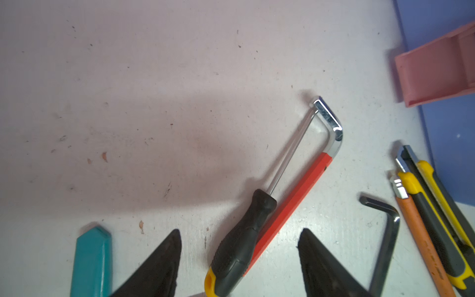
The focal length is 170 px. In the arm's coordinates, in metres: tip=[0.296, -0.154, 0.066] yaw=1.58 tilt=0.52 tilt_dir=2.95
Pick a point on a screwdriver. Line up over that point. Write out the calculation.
Screwdriver: at (233, 256)
Spot straight below the gripper: (229, 208)
Gap right in the picture ~ 0.001 m
Gap up in the picture ~ -0.028 m
Picture right, in the arm's axes = (cos(yaw), sin(yaw)) = (cos(1.58), sin(1.58)) = (-0.009, 1.000)
Picture up, in the arm's axes = (-sin(yaw), cos(yaw)) = (-1.000, -0.009)
Move = gap right * picture right + gap up * picture up = 0.001 * (-0.009, 1.000) + (-0.028) * (-1.000, -0.009) = (0.028, 0.001) m
Goal = tip + move = (0.296, -0.154) + (0.028, 0.001) = (0.324, -0.153) m
Distance to move = sqrt(0.028**2 + 0.001**2) = 0.028 m
Already lined up (within 0.02 m)? 0.028 >= 0.02, so no
